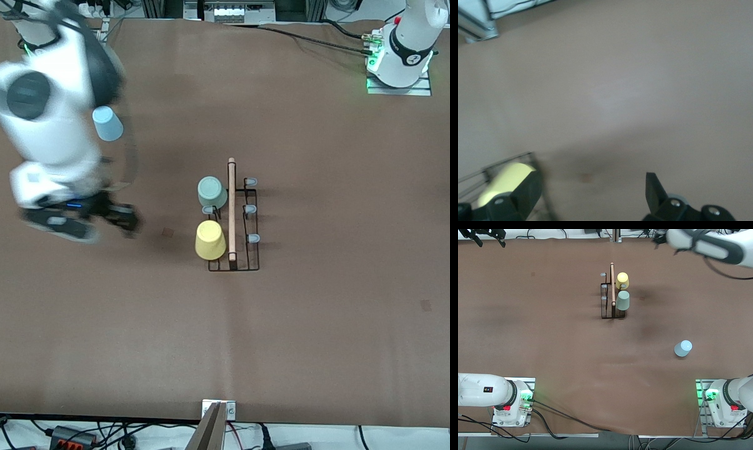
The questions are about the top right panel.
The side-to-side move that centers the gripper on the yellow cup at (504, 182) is 17.5 centimeters left.
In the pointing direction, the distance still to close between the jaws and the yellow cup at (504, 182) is 15.2 centimeters.
